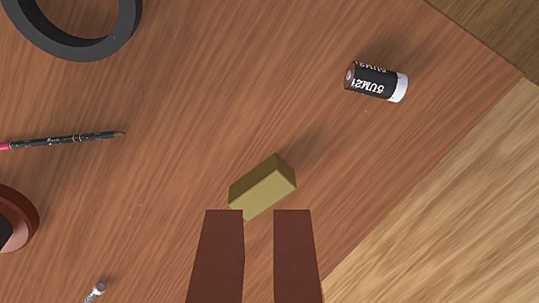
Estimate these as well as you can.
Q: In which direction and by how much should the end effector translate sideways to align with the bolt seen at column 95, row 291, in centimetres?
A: left 21.5
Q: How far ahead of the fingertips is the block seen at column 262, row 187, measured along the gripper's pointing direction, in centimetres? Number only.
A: 20.3
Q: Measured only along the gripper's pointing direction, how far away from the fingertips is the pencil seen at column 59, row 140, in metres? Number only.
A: 0.221
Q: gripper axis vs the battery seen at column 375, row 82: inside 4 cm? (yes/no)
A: no
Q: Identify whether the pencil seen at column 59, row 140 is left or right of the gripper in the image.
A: left
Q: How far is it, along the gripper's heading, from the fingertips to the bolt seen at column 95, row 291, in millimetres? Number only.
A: 221
